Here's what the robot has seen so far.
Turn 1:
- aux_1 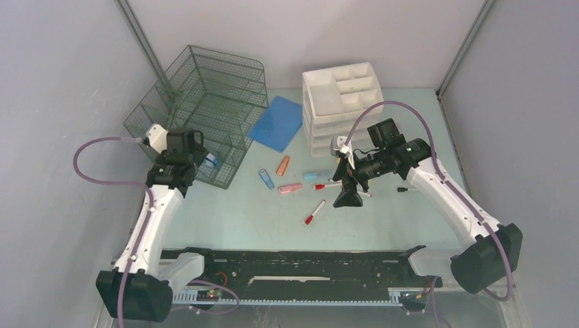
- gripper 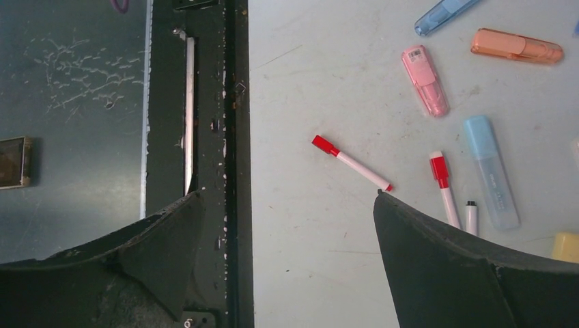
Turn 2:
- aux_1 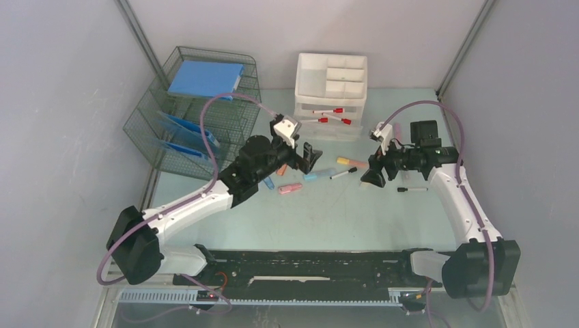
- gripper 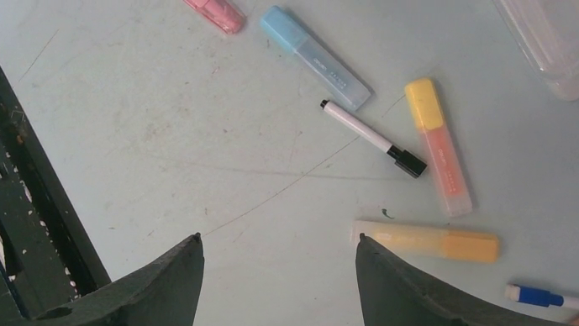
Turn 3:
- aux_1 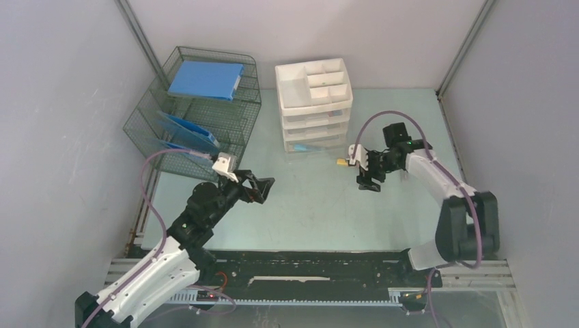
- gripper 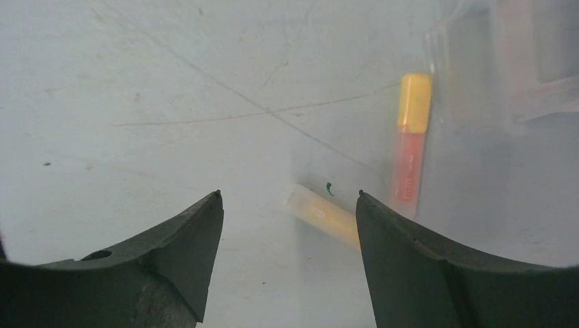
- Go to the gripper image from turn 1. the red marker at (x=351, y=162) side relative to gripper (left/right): right
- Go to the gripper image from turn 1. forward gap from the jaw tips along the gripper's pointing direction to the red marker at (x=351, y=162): 5 inches
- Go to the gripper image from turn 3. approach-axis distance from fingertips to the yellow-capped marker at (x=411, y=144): 3 inches
